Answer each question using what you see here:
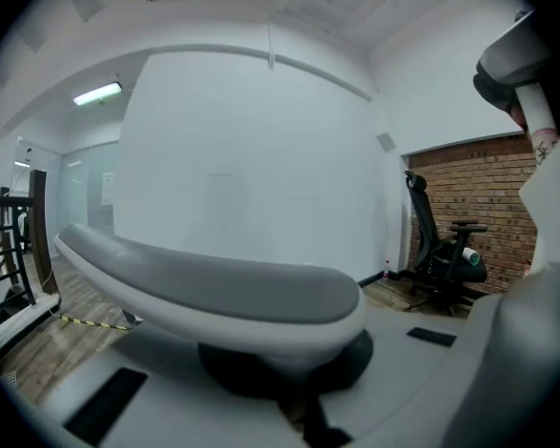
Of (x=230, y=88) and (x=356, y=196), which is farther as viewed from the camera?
(x=356, y=196)

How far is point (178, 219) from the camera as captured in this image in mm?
724

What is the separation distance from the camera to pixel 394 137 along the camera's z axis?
3.916 feet

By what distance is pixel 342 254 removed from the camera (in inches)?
46.06

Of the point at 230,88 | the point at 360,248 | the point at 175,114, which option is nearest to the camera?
the point at 175,114

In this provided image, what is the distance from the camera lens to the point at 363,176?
3.950ft

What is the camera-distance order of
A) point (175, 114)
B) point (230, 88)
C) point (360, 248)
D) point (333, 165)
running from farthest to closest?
point (360, 248), point (333, 165), point (230, 88), point (175, 114)

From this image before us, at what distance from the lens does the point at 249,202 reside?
865 millimetres

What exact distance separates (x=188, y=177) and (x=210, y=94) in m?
0.59

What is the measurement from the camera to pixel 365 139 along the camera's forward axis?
119.5 cm

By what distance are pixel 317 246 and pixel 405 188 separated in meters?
1.22

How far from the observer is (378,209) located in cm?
131.8

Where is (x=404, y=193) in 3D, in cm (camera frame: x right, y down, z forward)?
(133.1, -31.1, 124.4)

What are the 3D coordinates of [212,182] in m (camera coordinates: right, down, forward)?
(-0.394, -0.242, 0.777)

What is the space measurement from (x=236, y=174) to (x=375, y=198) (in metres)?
1.32

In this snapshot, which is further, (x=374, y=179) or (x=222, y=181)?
(x=374, y=179)

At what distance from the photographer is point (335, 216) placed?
1.11 meters

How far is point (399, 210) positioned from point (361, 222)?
1.744ft

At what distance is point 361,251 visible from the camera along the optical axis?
126.1 centimetres

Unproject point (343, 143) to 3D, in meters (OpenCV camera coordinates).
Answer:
(0.555, -0.700, 1.094)

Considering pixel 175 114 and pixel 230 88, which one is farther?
pixel 230 88

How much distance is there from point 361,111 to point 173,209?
6.272 feet

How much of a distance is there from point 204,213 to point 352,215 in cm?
115.2
